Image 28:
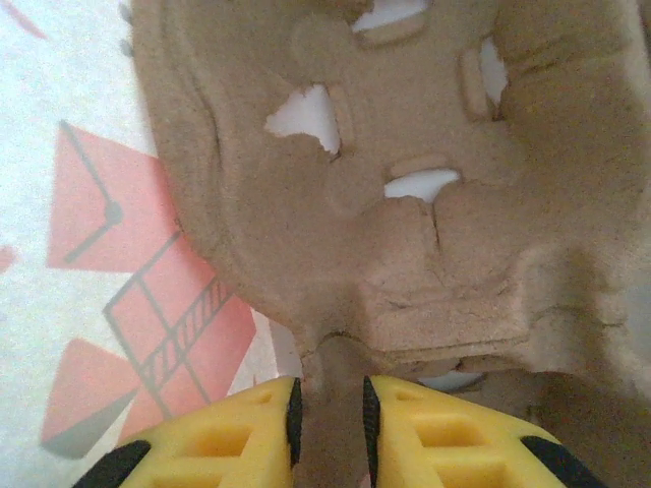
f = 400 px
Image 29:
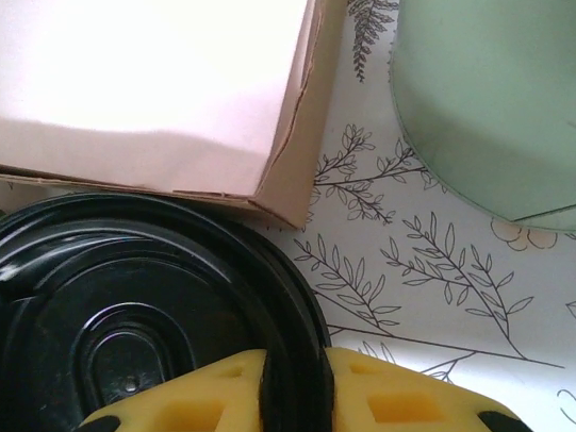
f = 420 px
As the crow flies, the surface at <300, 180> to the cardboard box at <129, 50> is 0.06m.
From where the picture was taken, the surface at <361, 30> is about 0.14m away.
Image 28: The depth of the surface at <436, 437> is 0.07m.
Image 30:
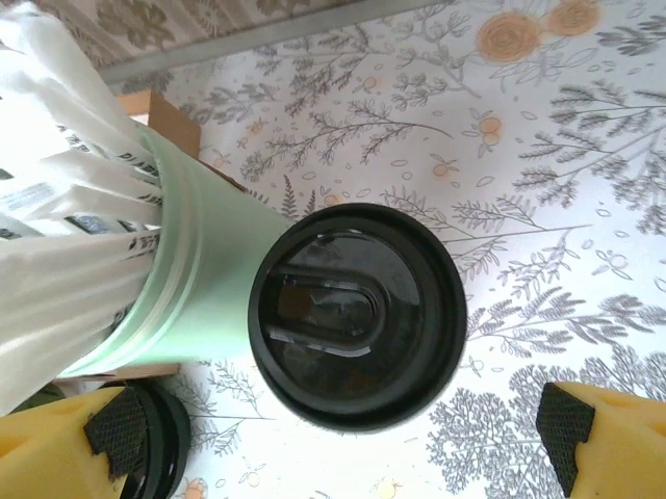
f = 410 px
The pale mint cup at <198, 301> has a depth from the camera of 0.16m.
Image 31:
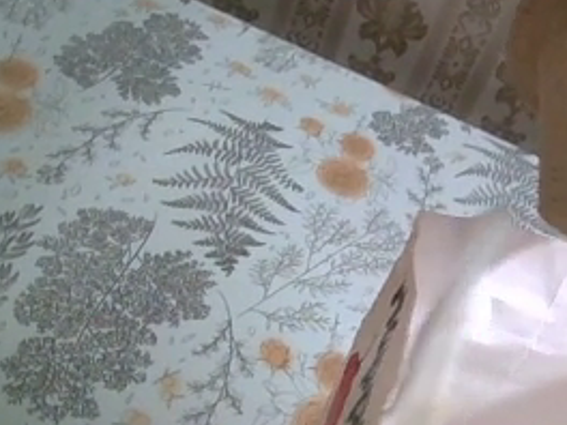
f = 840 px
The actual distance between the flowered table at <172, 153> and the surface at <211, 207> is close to 0.05m.
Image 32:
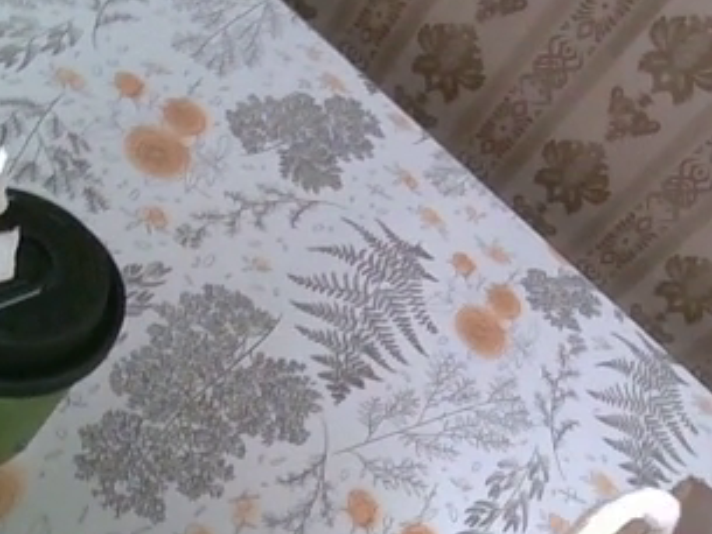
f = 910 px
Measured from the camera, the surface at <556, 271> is 0.70m away.
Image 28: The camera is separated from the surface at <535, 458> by 0.06m.
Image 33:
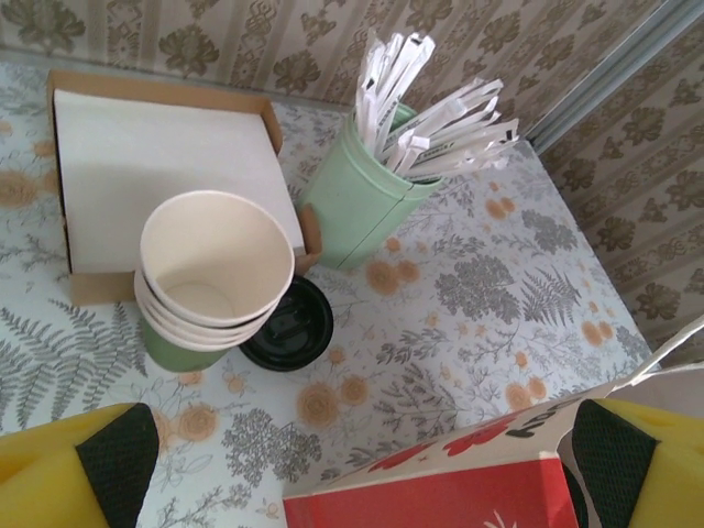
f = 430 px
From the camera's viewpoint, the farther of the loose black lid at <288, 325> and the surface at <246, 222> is the loose black lid at <288, 325>.
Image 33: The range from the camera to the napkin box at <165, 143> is 0.41m.
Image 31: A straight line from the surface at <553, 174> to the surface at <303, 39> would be 0.67m long.
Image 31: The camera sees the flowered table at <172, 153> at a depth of 0.62m.
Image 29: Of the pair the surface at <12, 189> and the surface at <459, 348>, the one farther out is the surface at <12, 189>.
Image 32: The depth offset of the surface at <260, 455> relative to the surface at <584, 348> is -0.18m.
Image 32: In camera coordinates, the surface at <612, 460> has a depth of 0.60m.
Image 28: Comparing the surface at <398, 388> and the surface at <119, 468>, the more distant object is the surface at <398, 388>.
